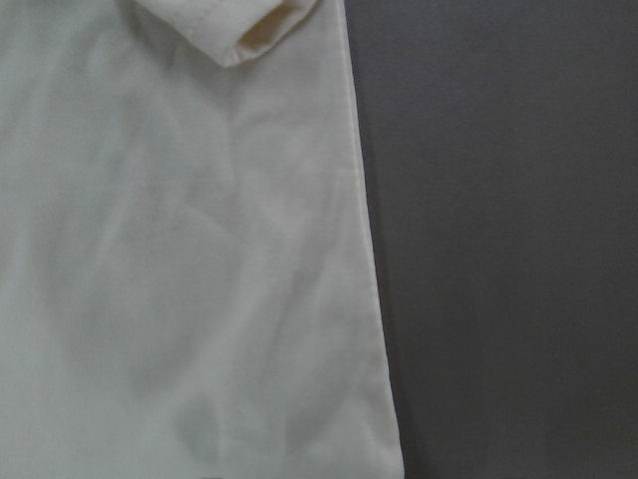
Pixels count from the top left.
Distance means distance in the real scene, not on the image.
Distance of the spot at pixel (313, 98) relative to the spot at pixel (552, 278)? Looks like 3.9 inches.
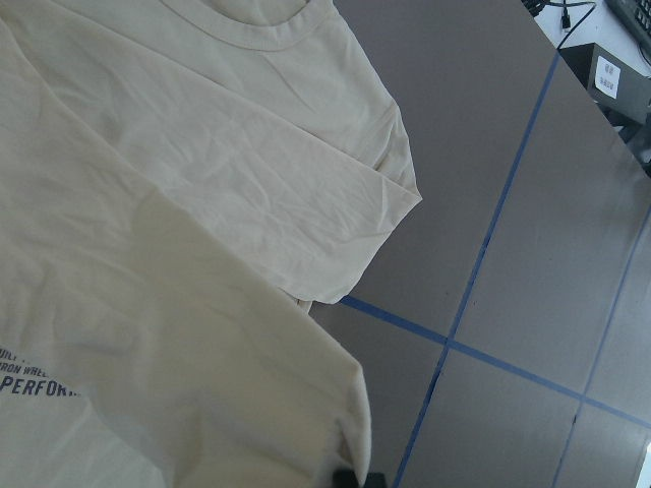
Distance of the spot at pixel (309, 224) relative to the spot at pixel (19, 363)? Looks like 9.3 inches.
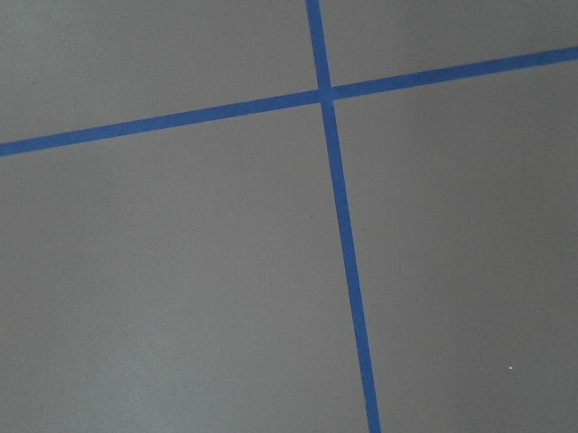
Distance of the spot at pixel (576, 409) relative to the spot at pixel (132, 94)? Looks like 17.6 inches.
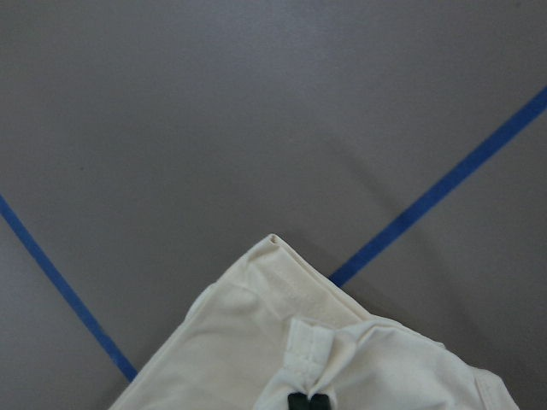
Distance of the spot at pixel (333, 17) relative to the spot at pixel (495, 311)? Looks like 8.5 inches.
